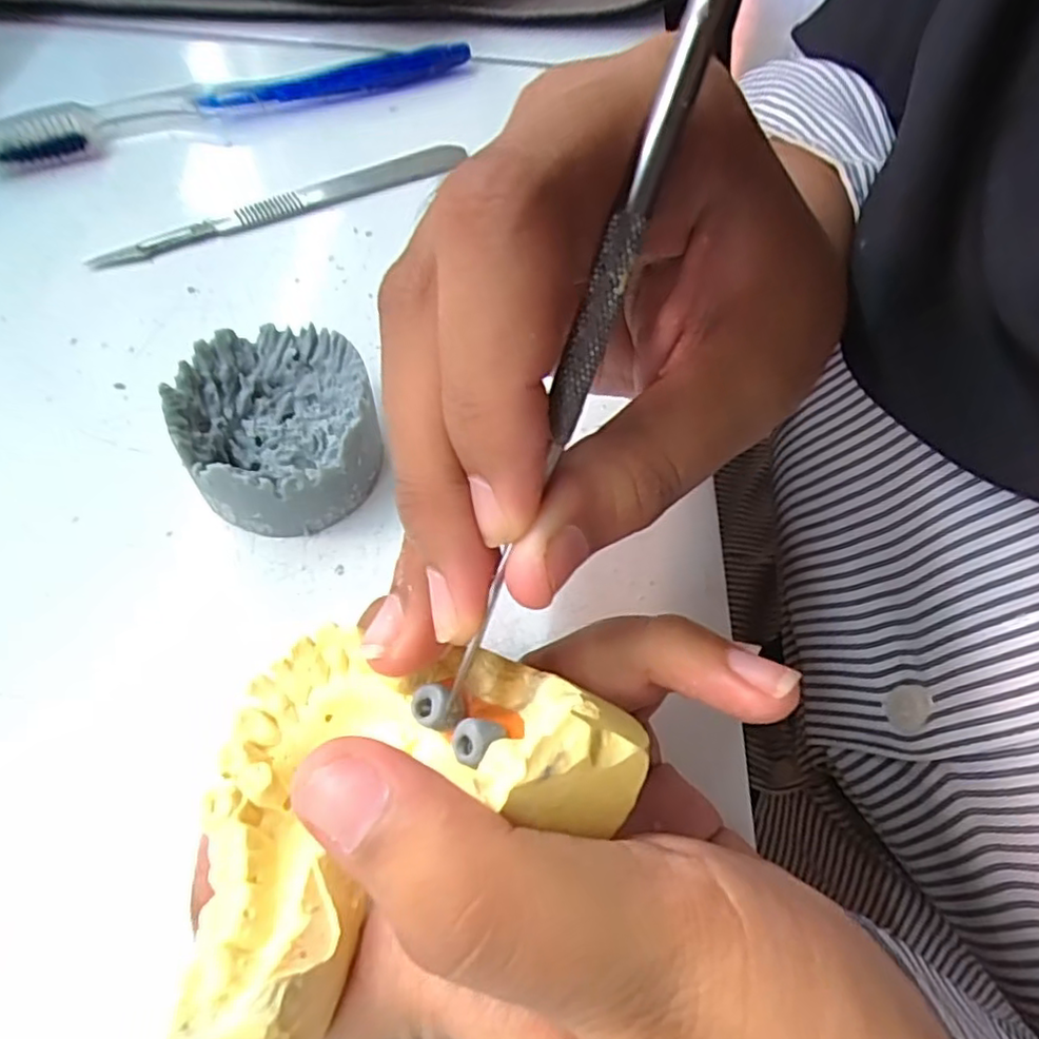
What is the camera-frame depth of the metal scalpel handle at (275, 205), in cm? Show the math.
Edges: (86, 265), (466, 153)
Actual span across the line of sight ≈ 14.4 cm
Span in pixels = √((466 - 86)² + (265 - 153)²) = 396 px
Focal length ≈ 690 px
Depth = focal length × actual span / span in pixels = 690 × 14.4 / 396 = 25.1 cm
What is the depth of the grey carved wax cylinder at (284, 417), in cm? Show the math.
Edges: (167, 430), (380, 430)
Actual span across the line of sight ≈ 5.7 cm
Span in pixels = 380 - 167 = 213 px
Depth = focal length × actual span / span in pixels = 690 × 5.7 / 213 = 18.5 cm
